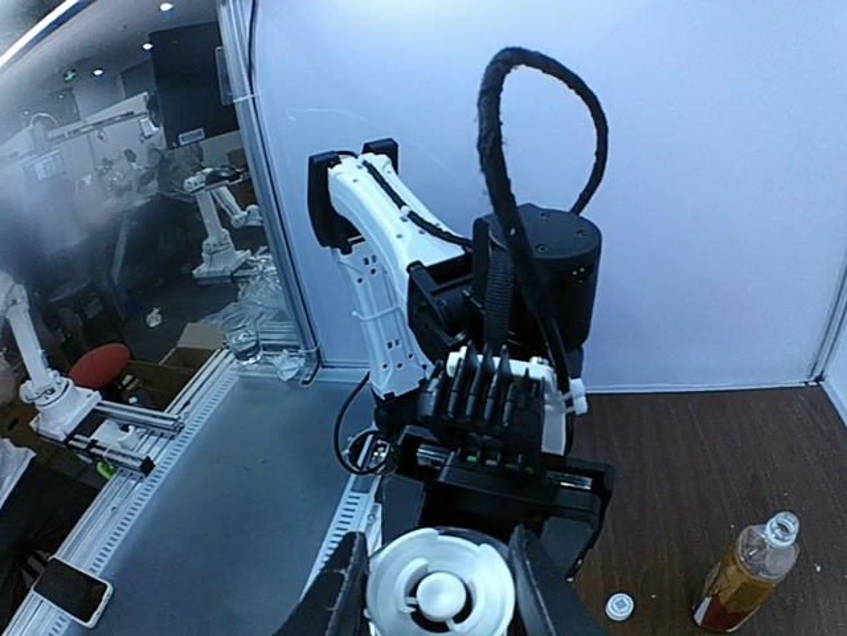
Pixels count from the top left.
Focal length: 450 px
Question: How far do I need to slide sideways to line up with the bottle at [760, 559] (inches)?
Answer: right 11.5 inches

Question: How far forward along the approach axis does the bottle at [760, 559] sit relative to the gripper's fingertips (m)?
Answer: roughly 0.111 metres

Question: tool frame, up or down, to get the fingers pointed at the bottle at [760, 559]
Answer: down

